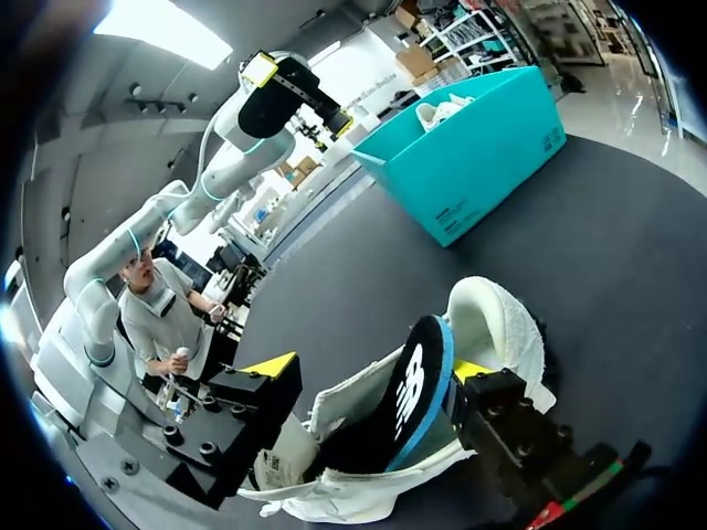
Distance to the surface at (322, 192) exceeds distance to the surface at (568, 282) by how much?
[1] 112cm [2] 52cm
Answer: 1
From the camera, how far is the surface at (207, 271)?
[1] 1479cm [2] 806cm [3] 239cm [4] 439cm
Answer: 3
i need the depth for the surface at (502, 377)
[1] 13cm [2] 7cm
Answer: 2
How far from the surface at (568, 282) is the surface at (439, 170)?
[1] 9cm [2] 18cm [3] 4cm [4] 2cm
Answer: 2
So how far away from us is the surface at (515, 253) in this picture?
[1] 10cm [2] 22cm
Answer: 2
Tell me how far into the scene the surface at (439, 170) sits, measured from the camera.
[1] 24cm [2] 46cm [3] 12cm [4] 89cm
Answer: 1
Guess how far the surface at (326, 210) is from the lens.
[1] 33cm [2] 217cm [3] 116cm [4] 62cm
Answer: 3
